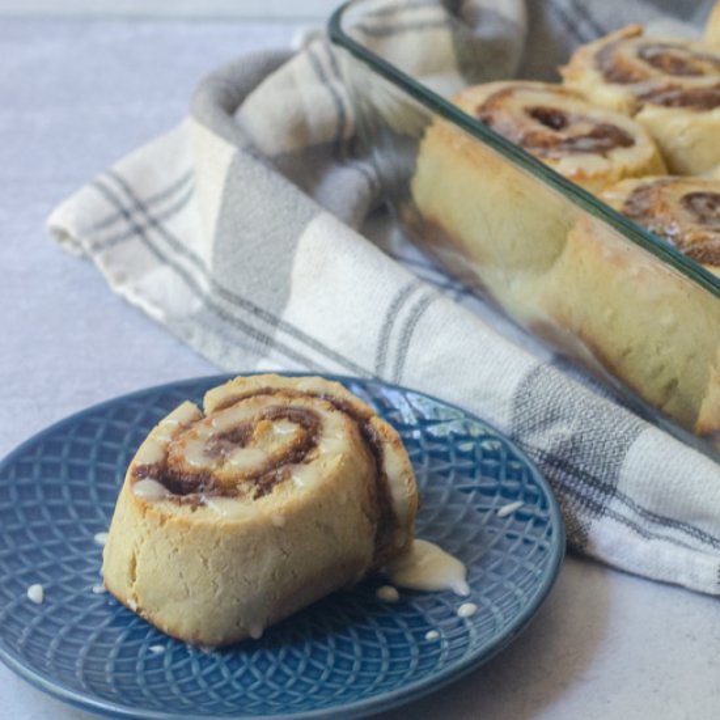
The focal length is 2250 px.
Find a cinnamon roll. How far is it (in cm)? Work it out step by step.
Pixel: (255, 508)
Opposite edges: (106, 584), (397, 435)
Size in pixels = sqrt((397 - 106)**2 + (584 - 435)**2) = 327 px
Actual size ~ 8.3 cm
Depth = focal length * actual size / size in pixels = 2250 * 8.3 / 327 = 57.1 cm
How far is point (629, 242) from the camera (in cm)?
63.5
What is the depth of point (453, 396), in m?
0.664
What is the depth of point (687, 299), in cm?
62.1
